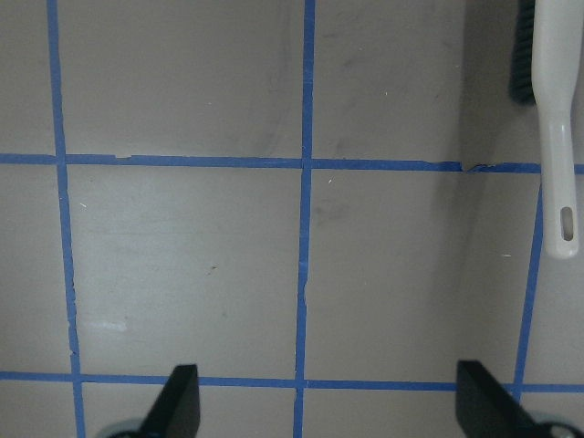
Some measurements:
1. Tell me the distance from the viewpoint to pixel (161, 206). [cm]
About 42.8 cm.
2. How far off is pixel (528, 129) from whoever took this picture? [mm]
About 412 mm.
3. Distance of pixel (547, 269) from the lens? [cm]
About 43.8 cm.
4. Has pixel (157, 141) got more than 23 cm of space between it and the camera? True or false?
True.
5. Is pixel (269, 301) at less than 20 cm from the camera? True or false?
False.
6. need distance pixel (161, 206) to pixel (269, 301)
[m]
About 0.148 m.
